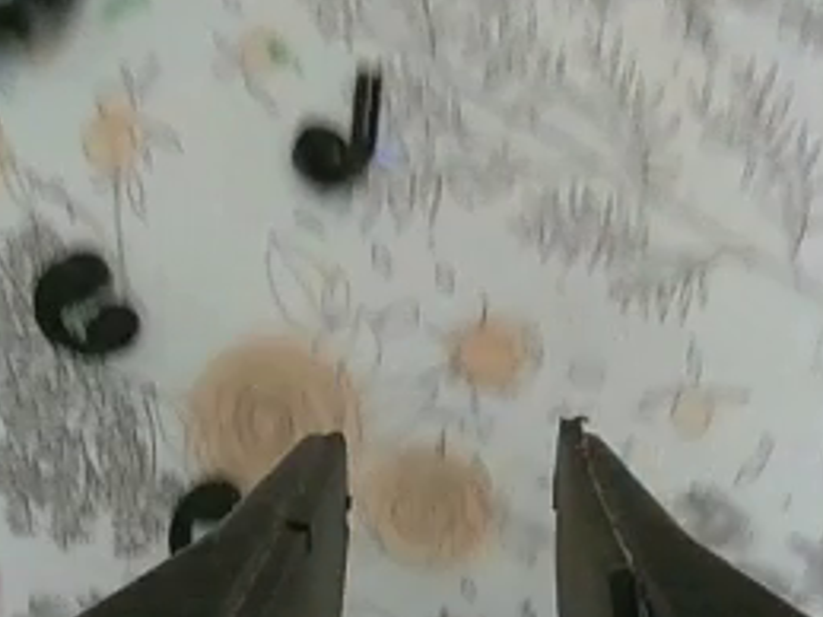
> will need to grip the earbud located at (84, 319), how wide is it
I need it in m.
0.019 meters.
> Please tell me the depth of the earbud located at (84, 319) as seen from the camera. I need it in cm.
29.4 centimeters.
